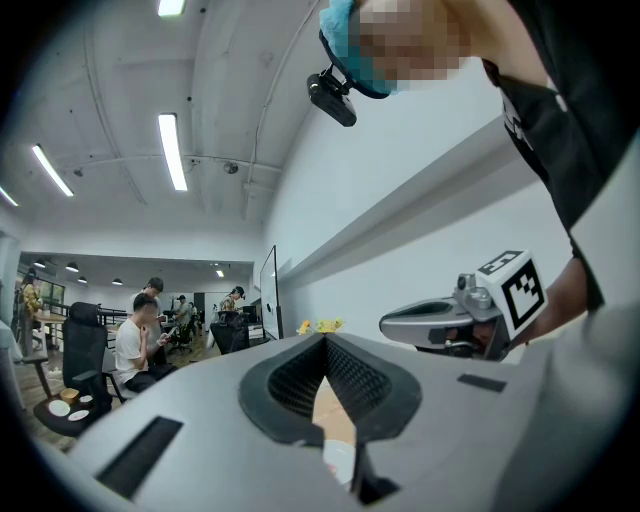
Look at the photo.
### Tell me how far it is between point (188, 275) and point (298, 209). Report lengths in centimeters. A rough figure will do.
515

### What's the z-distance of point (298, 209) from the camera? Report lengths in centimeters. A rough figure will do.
134

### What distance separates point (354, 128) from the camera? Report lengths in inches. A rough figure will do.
27

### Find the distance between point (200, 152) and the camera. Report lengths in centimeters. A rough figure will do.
153

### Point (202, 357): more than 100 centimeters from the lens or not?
yes

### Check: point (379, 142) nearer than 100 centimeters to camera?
yes

